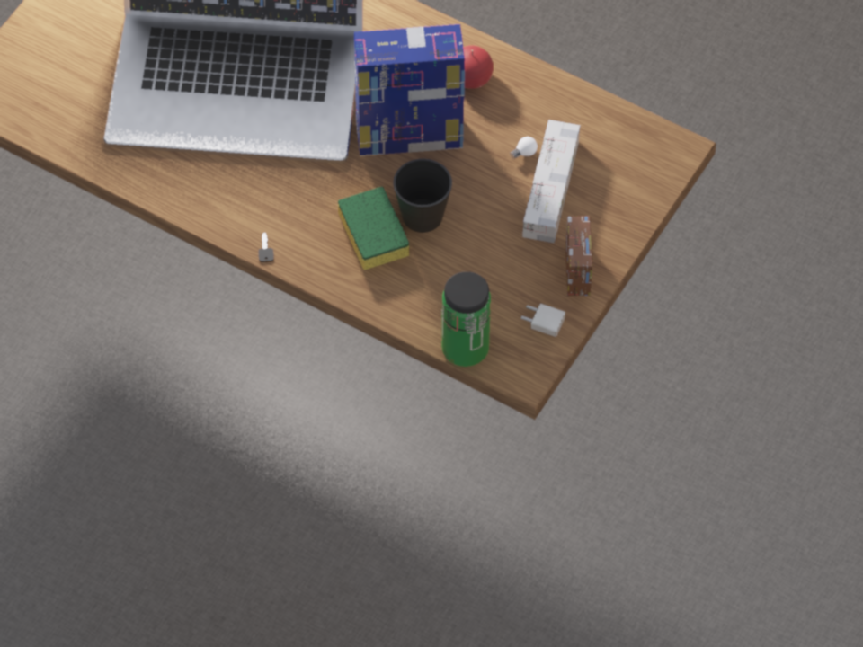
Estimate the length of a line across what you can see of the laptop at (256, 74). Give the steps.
Actual size ≈ 34.3 cm
Opposite edges: (116, 64), (354, 82)
Apparent size = sqrt((354 - 116)^2 + (82 - 64)^2) = 239 px
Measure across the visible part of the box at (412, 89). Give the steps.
Actual size ≈ 15.0 cm
Opposite edges: (356, 94), (464, 85)
Apparent size = sqrt((464 - 356)^2 + (94 - 85)^2) = 108 px
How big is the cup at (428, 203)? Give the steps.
Actual size ≈ 9.9 cm
Opposite edges: (416, 159), (435, 228)
Apparent size = sqrt((435 - 416)^2 + (228 - 159)^2) = 72 px
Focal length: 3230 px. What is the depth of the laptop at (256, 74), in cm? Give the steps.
Distance from the camera = focal length * actual size / apparent size = 3230 * 34.3 / 239 = 463.6 cm
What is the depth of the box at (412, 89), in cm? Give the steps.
Distance from the camera = focal length * actual size / apparent size = 3230 * 15.0 / 108 = 448.6 cm
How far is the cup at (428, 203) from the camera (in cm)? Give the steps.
Distance from the camera = focal length * actual size / apparent size = 3230 * 9.9 / 72 = 444.1 cm
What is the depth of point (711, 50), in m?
5.838
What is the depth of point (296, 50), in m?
4.644
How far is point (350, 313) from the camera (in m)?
4.418
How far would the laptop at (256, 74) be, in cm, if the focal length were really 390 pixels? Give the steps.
Distance from the camera = focal length * actual size / apparent size = 390 * 34.3 / 239 = 56.0 cm
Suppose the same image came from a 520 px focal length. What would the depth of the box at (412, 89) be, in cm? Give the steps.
Distance from the camera = focal length * actual size / apparent size = 520 * 15.0 / 108 = 72.2 cm
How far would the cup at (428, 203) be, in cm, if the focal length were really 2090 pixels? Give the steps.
Distance from the camera = focal length * actual size / apparent size = 2090 * 9.9 / 72 = 287.4 cm
